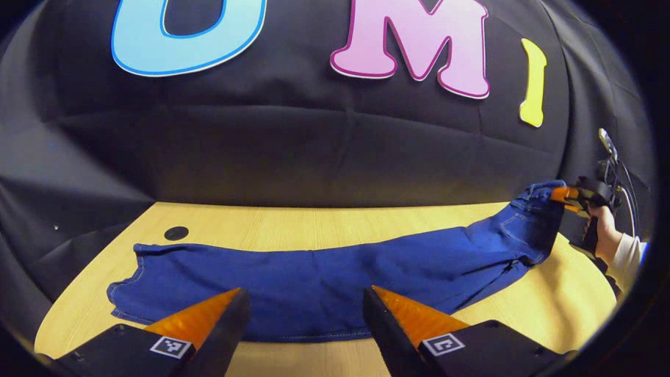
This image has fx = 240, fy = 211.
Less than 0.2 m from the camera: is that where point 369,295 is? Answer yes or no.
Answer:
yes
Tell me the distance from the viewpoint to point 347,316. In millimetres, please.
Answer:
~295 mm
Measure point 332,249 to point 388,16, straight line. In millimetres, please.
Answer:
~499 mm
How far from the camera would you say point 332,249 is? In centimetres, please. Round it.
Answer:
~43 cm
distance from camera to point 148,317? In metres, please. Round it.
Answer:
~0.22 m
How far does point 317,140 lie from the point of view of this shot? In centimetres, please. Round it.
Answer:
~42 cm
